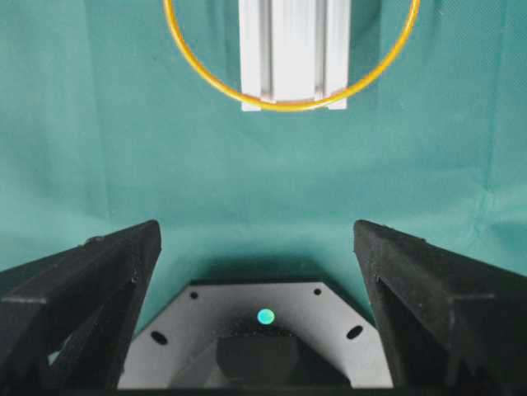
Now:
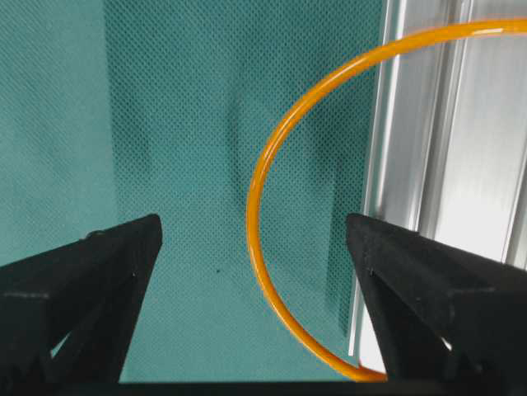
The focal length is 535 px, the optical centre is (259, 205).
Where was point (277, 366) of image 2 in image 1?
[204, 129]
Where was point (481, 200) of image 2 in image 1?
out of view
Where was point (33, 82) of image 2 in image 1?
out of view
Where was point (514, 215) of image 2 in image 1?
out of view
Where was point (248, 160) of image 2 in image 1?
out of view
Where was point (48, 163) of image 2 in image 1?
out of view
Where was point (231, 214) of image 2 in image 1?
[159, 12]
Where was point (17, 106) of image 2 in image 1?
out of view
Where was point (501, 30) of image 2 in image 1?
out of view
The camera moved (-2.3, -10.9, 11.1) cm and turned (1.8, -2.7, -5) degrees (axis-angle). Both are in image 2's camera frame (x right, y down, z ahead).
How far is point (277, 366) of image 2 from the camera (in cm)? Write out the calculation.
Match in image 1: (204, 129)
Lens distortion: small
Without the rotation = (204, 129) rotated by (-1.8, 2.7, 5) degrees = (236, 143)
Disparity in y = 143 − 366 = -223 px
Pixels from centre = 143 − 205 = -62 px
Depth = (focal length × move down − pixels from centre × move ahead) ÷ disparity = (535 × (-10.9) − (-62) × 11.1) ÷ (-223) = (-5831.5 − (-688.2)) ÷ (-223) = -5143.3 ÷ (-223) = 23.1 cm
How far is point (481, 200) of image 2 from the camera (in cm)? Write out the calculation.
Match in image 1: out of view, so can't triangulate
Depth by eye ≈ 16.4 cm
